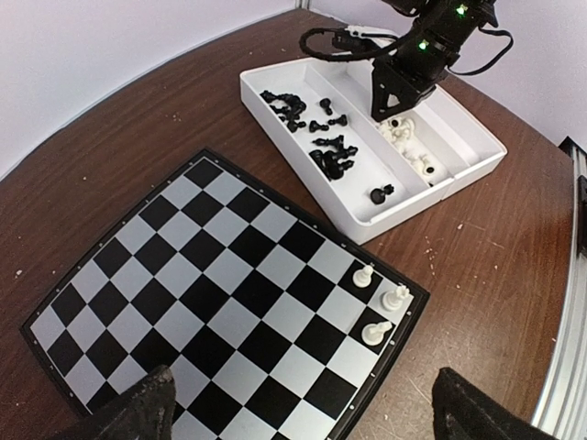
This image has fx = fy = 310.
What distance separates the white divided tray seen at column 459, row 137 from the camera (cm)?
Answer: 40.6 cm
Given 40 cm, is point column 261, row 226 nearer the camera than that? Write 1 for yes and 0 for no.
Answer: 1
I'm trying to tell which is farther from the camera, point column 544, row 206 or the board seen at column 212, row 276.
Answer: point column 544, row 206
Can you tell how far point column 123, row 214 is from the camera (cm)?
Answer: 27.3 cm
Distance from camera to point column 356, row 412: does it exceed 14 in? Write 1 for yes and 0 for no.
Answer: 0
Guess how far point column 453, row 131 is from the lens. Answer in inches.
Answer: 16.2 in
